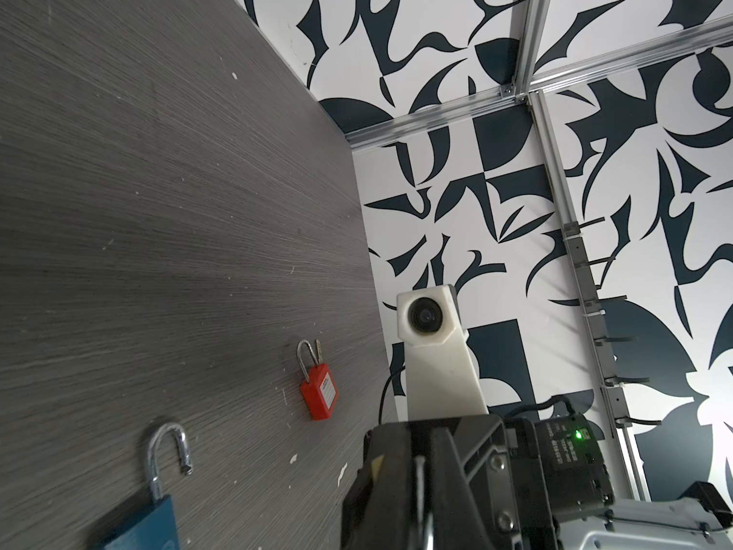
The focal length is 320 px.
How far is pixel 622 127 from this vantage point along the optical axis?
0.63m

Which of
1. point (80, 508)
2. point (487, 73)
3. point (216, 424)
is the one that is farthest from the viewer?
point (487, 73)

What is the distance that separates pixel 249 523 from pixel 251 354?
12.3 cm

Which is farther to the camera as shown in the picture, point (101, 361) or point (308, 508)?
point (308, 508)

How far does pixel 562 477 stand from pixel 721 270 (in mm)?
703

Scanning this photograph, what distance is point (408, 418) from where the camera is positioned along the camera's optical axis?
0.657ft

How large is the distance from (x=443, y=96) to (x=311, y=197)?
43.3cm

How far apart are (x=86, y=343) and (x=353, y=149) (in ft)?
2.34

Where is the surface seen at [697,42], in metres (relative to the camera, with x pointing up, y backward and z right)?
(0.469, -0.581, 0.712)

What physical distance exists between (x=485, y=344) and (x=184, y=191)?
62.3cm

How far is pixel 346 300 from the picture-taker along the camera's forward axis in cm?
56.0

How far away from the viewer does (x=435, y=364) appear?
0.19 m

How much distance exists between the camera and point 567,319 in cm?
64.9

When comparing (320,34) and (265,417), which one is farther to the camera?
(320,34)

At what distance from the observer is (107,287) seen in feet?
0.72

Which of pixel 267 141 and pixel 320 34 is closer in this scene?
pixel 267 141

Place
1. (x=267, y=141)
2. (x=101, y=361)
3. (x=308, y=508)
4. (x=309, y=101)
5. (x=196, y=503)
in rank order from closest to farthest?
(x=101, y=361) < (x=196, y=503) < (x=308, y=508) < (x=267, y=141) < (x=309, y=101)

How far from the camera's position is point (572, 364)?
64.1 centimetres

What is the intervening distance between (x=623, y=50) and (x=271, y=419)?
36.11 inches

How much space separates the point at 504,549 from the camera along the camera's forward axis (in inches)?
5.07

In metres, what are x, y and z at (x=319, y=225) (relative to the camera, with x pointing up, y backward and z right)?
(0.073, -0.517, -0.068)

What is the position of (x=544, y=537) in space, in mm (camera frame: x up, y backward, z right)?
(-118, -148, 86)

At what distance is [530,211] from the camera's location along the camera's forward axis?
2.254 ft
